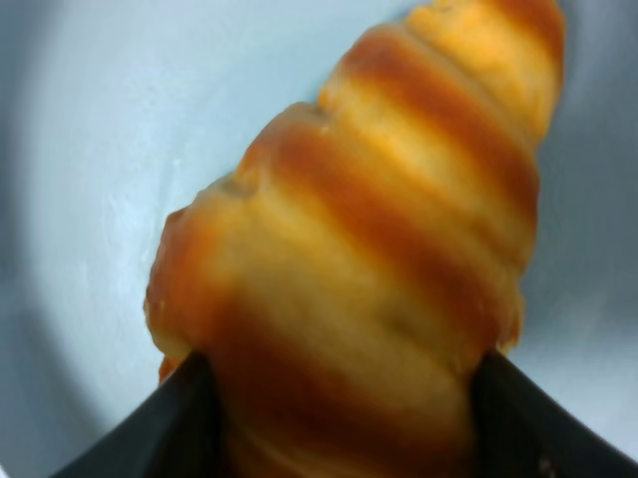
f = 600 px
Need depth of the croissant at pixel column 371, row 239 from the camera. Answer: 10.1 cm
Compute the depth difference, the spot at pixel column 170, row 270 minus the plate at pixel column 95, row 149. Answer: -4.2 cm
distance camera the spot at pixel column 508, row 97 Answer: 11.8 cm
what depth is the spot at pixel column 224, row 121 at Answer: 15.2 cm
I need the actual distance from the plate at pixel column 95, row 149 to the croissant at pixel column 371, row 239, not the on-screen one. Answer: 8.3 cm
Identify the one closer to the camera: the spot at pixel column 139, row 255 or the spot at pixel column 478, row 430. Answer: The spot at pixel column 478, row 430
